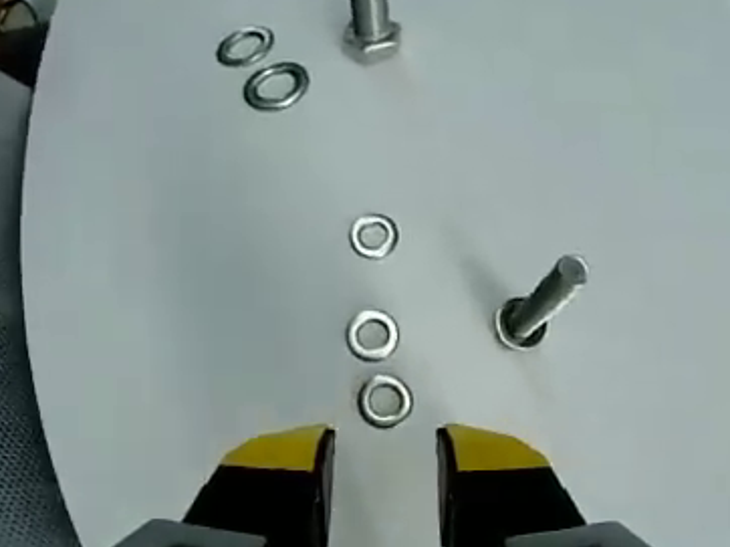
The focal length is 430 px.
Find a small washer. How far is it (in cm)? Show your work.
Pixel: (382, 420)
Opposite edges: (359, 400), (412, 400)
Span in pixels = 412 − 359 = 53 px
Physical span ≈ 1.9 cm
Distance from the camera = focal length × physical span / span in pixels = 430 × 1.9 / 53 = 15.4 cm
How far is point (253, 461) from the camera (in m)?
0.087
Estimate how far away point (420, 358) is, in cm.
15.1
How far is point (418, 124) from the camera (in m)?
0.196
